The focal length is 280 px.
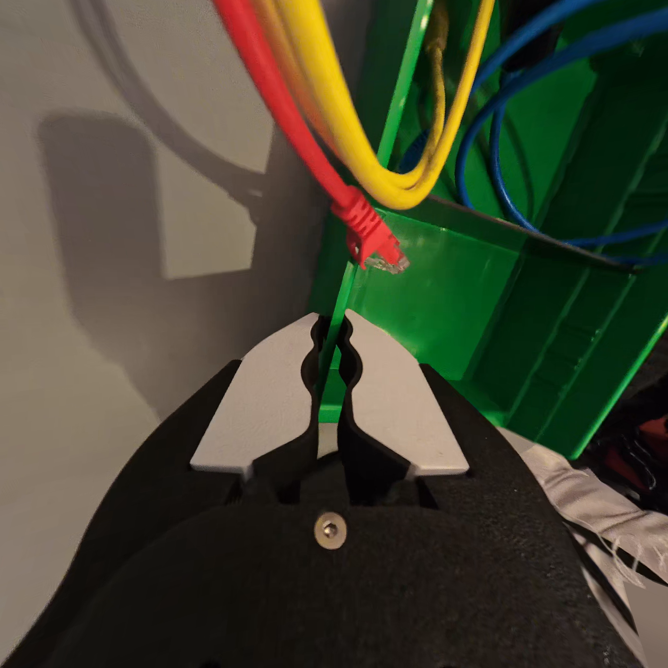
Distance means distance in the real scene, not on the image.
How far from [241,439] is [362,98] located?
0.504ft

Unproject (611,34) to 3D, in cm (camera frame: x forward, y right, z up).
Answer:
(10.3, 10.2, 11.0)

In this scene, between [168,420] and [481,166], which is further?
[481,166]

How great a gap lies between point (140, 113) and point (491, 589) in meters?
0.225

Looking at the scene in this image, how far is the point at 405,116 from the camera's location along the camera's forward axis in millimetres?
166

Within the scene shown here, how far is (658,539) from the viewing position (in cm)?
34.0

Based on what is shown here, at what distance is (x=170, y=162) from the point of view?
0.521ft

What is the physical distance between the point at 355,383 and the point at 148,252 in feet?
0.530

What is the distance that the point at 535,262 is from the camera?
227mm

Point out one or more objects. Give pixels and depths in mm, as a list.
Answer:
- green bin (452, 307): 237 mm

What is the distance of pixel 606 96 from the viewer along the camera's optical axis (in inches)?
7.50

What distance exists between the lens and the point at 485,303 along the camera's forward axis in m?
0.244

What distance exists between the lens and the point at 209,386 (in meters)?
0.084

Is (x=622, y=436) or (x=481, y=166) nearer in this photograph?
(x=481, y=166)

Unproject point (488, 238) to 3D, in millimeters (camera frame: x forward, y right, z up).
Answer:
(203, 112, 69)

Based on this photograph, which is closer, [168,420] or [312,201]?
[168,420]

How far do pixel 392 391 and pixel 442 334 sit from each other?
0.181m

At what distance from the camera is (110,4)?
0.130 meters
